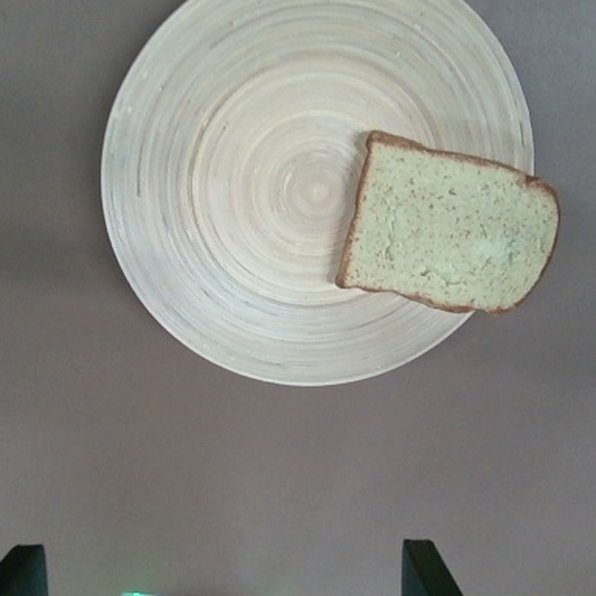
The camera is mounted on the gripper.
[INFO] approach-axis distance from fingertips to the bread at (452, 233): 27.8 centimeters
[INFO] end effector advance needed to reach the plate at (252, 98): 27.2 centimeters
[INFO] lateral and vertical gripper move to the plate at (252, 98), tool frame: right 0.1 centimeters, up 19.8 centimeters
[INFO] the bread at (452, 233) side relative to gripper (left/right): right
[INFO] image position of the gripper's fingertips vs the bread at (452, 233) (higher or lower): lower
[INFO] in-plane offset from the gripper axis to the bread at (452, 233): right 14.4 centimeters, up 10.5 centimeters
